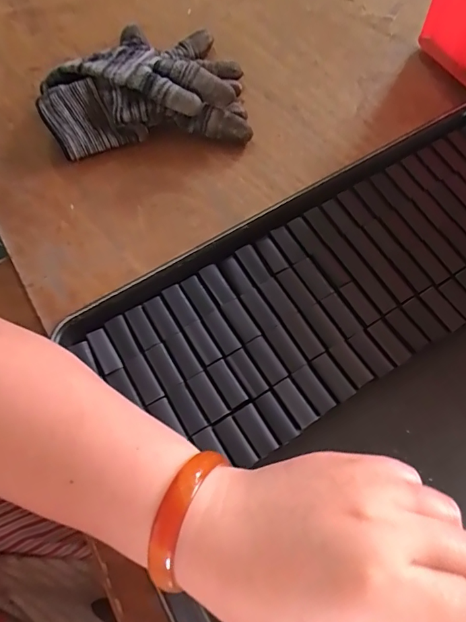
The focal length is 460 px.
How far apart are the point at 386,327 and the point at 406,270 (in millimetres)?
45

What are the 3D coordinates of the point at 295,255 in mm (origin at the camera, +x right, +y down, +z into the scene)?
(44, -40, 326)

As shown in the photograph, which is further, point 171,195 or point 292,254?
point 171,195

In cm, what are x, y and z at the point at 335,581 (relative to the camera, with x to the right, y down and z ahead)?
(3.7, 9.6, 16.3)

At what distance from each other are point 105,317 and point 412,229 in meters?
0.23

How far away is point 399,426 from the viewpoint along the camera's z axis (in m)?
0.29

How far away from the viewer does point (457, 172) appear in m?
0.34

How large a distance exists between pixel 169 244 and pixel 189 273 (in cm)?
4.4

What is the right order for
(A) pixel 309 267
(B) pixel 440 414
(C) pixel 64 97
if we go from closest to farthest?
1. (B) pixel 440 414
2. (A) pixel 309 267
3. (C) pixel 64 97

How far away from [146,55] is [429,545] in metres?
0.38

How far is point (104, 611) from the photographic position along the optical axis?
351mm

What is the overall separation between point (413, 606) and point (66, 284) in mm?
288

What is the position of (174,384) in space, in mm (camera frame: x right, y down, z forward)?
(-38, 47, 295)

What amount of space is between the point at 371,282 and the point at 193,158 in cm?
17.9

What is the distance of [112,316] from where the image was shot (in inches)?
12.38

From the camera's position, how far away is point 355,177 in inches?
13.62

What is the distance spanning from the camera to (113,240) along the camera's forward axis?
13.97 inches

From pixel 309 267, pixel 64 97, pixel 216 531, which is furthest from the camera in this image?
pixel 64 97

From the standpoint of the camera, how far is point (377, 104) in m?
0.40

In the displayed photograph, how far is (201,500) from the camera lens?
197 millimetres

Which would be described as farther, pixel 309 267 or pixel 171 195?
pixel 171 195

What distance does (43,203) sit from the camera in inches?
14.63

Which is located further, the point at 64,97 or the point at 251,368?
the point at 64,97
